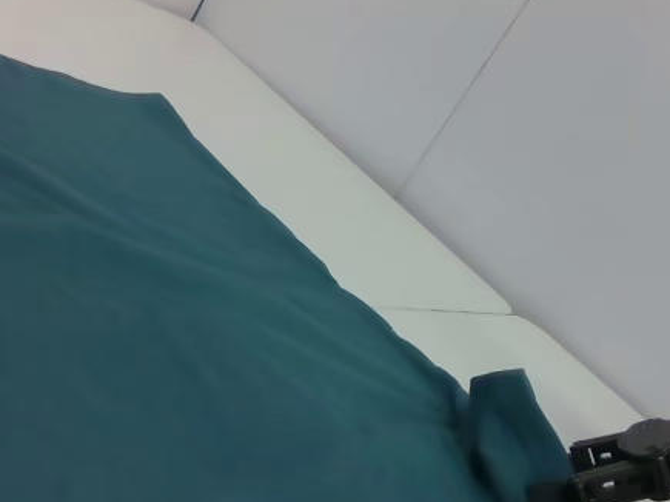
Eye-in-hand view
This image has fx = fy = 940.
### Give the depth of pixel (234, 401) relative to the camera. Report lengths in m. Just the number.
0.473

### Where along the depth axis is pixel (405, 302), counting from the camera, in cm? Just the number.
75.6

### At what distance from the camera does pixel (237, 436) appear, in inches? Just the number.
17.6

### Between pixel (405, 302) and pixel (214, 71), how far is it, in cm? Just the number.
43.0

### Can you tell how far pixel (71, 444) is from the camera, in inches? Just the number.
14.7

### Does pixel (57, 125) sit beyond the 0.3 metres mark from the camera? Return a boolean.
True

